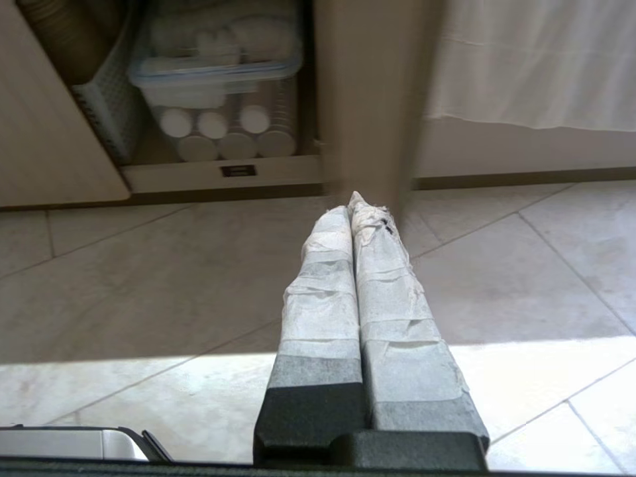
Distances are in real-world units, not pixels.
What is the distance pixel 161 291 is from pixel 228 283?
0.132 meters

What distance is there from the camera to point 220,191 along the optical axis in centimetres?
95.5

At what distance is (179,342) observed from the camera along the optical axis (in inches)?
30.36

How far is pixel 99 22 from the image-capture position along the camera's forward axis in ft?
2.652

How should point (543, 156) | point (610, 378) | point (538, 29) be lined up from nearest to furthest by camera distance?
point (538, 29)
point (610, 378)
point (543, 156)

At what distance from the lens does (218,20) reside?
2.744ft

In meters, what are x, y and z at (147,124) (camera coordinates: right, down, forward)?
(-0.391, -0.262, 0.965)

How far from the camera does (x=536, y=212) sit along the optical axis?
35.52 inches

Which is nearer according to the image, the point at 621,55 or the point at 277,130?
the point at 621,55

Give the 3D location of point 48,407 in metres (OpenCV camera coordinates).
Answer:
(-0.463, 0.291, 0.715)

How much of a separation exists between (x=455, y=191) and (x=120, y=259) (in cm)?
74.0

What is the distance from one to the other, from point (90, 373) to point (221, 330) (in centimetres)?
24.0

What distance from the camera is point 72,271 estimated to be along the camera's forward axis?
0.871 metres

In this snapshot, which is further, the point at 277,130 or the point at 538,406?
the point at 277,130

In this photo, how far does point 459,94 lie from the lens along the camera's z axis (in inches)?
28.24

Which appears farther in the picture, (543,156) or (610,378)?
(543,156)

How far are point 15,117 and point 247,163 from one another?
40.7cm

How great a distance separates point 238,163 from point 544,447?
735 mm

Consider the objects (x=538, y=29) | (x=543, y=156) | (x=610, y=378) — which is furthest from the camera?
(x=543, y=156)

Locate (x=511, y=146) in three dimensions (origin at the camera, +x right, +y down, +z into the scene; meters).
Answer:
(0.383, -0.183, 0.836)

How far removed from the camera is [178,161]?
2.941 ft

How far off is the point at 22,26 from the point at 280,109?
0.410 metres

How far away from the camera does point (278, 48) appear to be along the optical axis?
32.49 inches
